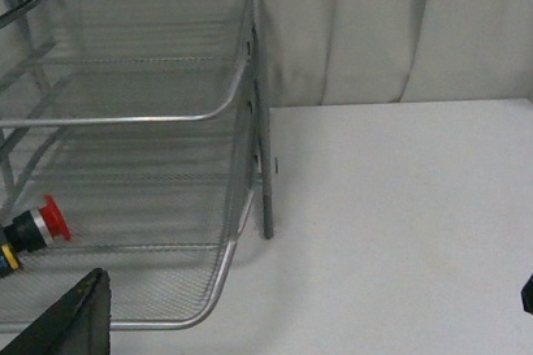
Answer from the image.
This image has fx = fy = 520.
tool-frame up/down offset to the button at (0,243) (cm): 15 down
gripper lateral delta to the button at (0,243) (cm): 18 left
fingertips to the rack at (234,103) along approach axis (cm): 28
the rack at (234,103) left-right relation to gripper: left
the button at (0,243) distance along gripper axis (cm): 19
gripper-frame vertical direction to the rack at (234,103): down
